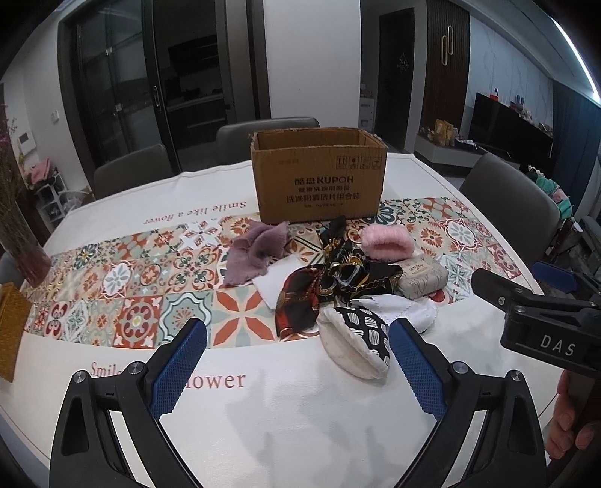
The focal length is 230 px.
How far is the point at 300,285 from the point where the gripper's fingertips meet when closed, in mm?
181

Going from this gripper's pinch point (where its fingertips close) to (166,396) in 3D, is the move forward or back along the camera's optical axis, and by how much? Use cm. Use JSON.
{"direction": "back", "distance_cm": 6.5}

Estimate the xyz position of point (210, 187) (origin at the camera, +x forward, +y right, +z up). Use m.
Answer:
(0.576, -0.238, 0.183)

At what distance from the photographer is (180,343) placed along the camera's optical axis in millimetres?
85

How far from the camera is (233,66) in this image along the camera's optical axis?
1135 mm

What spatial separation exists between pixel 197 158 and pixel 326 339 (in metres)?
3.051

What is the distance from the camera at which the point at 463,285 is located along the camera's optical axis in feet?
1.049

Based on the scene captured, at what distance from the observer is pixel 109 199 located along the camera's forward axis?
61.6 centimetres

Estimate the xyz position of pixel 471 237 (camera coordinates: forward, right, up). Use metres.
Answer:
(0.405, 0.383, 0.040)

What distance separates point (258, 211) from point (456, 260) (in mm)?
413

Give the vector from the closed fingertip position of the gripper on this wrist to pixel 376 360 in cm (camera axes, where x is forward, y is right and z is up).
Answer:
(8.3, 8.3, -7.6)

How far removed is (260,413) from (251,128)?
787 mm

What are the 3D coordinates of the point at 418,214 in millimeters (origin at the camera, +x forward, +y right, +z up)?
(460, 268, 91)

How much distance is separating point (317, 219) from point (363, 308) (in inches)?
8.33

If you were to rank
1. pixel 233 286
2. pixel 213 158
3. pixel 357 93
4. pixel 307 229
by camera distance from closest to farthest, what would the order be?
pixel 233 286
pixel 307 229
pixel 357 93
pixel 213 158

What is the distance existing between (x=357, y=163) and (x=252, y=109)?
4.365 feet

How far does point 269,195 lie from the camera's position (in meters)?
0.388

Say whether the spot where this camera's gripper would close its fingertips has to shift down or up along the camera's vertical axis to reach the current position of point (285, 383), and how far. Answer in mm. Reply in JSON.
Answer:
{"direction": "down", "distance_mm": 115}

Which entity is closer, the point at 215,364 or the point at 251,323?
the point at 215,364

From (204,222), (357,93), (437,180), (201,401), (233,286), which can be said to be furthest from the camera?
(357,93)

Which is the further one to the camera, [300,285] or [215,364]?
[300,285]

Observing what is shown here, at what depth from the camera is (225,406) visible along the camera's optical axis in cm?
21.8

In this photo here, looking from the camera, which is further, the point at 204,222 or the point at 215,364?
the point at 204,222

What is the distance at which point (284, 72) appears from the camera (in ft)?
3.520

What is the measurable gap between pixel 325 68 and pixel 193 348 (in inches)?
61.39

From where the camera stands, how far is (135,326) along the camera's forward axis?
11.32 inches

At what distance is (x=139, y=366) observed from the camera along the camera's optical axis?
65 mm
